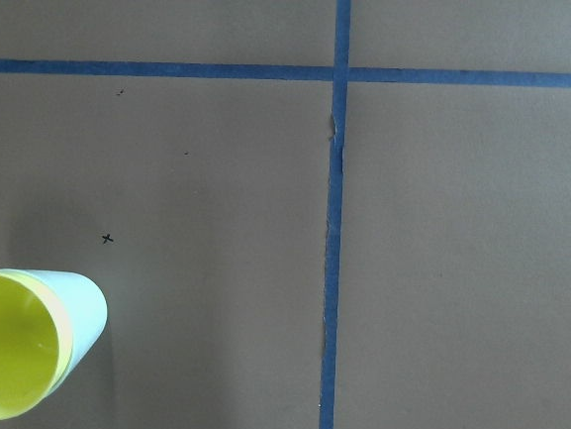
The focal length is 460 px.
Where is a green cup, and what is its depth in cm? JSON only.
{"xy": [83, 307], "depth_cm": 28.8}
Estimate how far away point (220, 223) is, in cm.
33.4
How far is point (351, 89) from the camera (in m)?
0.33
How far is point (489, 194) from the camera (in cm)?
33.0
